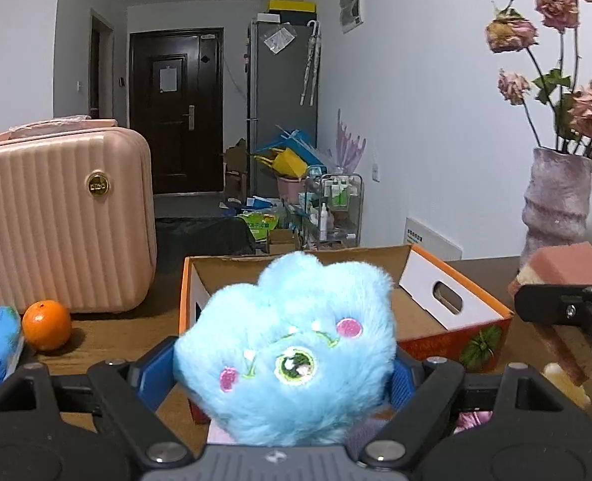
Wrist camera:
### Which one is less deep in the scene, the fluffy blue plush toy located at (287, 352) or the open orange cardboard box located at (450, 292)? Tell me briefly.
The fluffy blue plush toy sits closer.

### What's the distance to the pink suitcase located at (49, 222) from the camera position? Tell me briefly.
The depth is 37.9 centimetres.

### Looking at this photo, what's the depth of the sponge located at (565, 267)? Tell me briefly.
Close to 15.6 centimetres.

### What's the camera's distance to the surface at (339, 124)? Tell me briefly.
It's about 247.4 centimetres away.

### Depth of the surface at (234, 148) minus depth of the surface at (229, 420)? Tell me briefly.
429.8 centimetres more distance.

### Estimate how far the pink suitcase located at (49, 222) lies from the sponge located at (565, 267) in the physical scene. Tell me briefly.
Roughly 48.8 centimetres in a straight line.

### Between the surface at (23, 82) and the surface at (358, 383), which is at greater depth? Tell me briefly.
That would be the surface at (23, 82).

